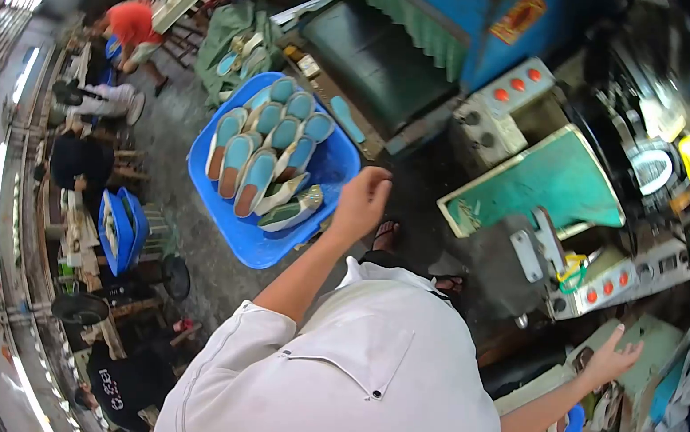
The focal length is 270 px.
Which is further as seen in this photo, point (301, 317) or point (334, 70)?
point (334, 70)

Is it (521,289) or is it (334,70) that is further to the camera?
(334,70)

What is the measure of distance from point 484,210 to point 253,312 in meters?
0.664

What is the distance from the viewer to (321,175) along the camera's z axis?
0.930 meters

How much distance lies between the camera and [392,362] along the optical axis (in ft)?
0.809

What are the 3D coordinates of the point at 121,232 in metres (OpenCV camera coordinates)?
(-1.567, 0.082, 1.440)

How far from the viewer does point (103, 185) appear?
1.557 meters

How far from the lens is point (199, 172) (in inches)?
35.64

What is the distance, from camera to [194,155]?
3.024 ft

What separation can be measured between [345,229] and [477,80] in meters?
0.559

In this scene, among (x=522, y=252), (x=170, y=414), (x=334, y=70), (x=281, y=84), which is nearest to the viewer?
(x=170, y=414)

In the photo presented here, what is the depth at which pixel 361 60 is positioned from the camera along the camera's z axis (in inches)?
32.27

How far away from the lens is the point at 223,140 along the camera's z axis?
33.19 inches

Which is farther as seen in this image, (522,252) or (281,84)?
(281,84)

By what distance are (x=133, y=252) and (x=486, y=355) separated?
7.759 ft

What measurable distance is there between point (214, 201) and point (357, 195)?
66.1 cm

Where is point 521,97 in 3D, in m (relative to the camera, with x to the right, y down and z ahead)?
(0.454, -0.310, 0.542)

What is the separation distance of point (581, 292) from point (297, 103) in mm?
997

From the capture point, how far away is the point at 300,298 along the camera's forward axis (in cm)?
42.6

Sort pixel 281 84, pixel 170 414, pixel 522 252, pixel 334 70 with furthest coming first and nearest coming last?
pixel 334 70 > pixel 281 84 > pixel 522 252 > pixel 170 414

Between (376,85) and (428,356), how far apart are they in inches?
31.08

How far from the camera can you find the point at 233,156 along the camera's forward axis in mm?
845

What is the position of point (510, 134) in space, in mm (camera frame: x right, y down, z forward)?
(428, -215, 589)
